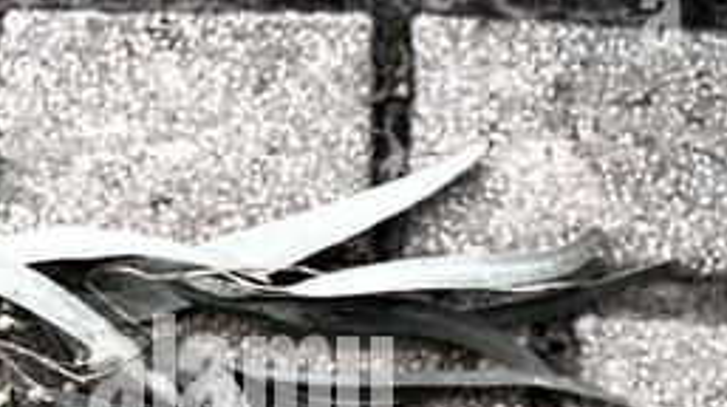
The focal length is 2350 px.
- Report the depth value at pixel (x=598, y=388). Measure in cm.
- 70.7 cm
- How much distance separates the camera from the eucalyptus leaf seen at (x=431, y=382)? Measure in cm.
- 69.2 cm
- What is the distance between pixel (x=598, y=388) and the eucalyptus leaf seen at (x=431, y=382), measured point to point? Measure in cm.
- 5.4 cm
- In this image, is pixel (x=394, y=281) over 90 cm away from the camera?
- no
